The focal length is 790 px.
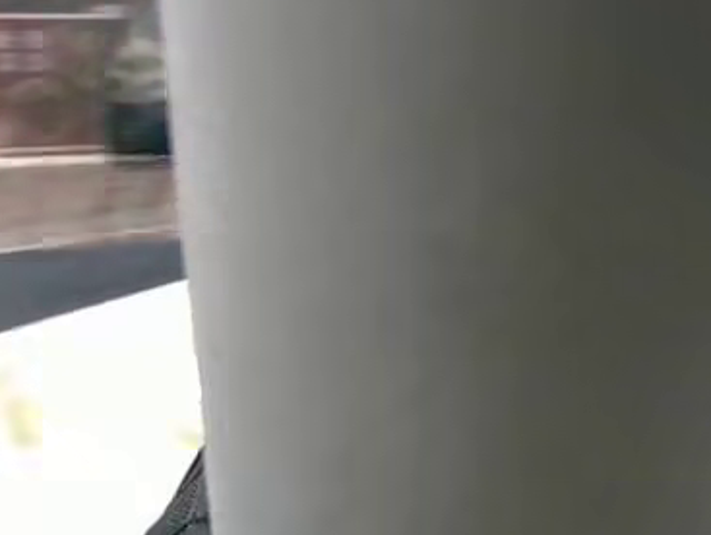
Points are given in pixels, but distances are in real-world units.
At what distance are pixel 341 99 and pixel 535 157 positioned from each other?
0.012 m

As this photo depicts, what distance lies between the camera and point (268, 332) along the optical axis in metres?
0.056

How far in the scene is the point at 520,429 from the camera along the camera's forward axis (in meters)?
0.050

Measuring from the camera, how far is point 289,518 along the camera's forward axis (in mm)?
59

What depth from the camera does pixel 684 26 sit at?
43 mm

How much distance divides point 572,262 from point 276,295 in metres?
0.020

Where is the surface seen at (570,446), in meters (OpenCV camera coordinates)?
(0.014, 0.012, 0.050)

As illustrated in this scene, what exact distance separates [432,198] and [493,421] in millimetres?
15

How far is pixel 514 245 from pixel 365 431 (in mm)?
17

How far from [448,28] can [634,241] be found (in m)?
0.017

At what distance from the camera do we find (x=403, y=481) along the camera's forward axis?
5.3 centimetres

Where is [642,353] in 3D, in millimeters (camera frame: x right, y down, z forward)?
(18, 5, 49)

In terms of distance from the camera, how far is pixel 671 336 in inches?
1.90

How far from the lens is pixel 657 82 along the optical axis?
4.4cm

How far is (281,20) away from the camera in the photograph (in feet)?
0.162

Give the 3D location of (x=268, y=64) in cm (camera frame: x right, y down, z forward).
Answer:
(-0.5, -1.3, 5.0)

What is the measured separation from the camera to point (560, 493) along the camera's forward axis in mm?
51

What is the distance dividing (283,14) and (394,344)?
0.071 ft
